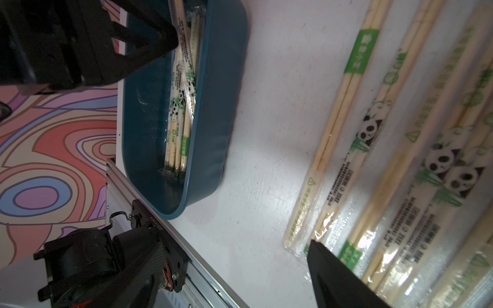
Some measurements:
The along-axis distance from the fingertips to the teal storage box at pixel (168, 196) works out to 11.6 centimetres.
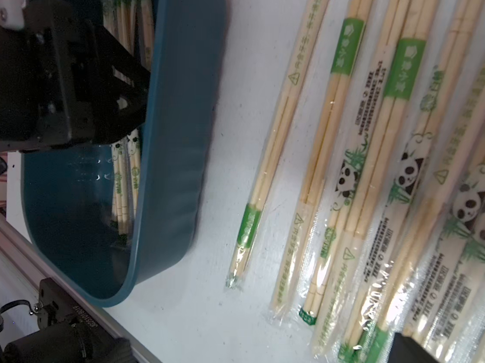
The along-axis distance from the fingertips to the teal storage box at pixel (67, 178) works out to 19.0 centimetres.
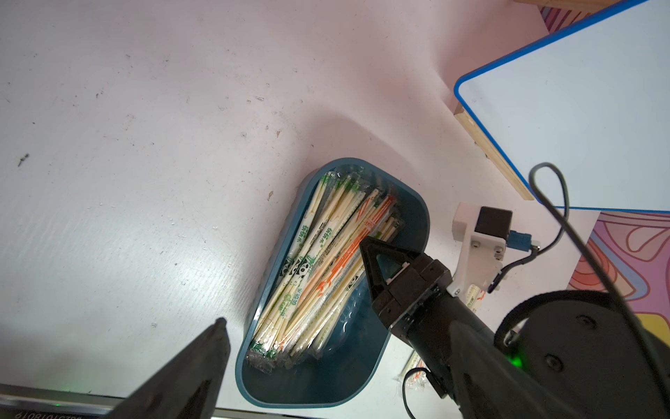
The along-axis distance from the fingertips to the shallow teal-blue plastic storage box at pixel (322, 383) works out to 9.7 centimetres.
